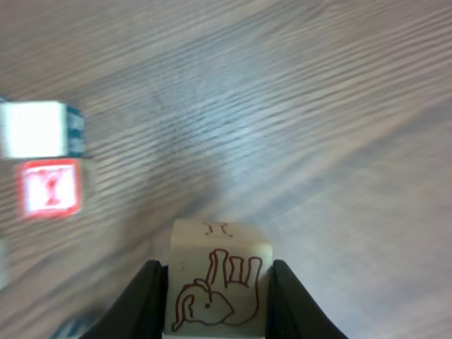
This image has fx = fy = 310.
Question: If someone denied that the white cube at column 41, row 125 is nearer the camera than the elephant cube at column 221, row 250, would they be wrong or right?
Answer: right

Question: If you faced the camera, which of your ears, right or left, would be nearer to the white cube at column 41, row 125?
Answer: right

Question: If the arm drove the camera straight at either of the white cube at column 41, row 125 or the elephant cube at column 221, row 250 at the same speed, which would leave more time to stop before impact?
Answer: the white cube

Question: To slide the elephant cube at column 221, row 250 until it touches the white cube at column 41, row 125, which way, left or right, must the elephant cube at column 221, row 250 be pushed as seen in the image?
Answer: left

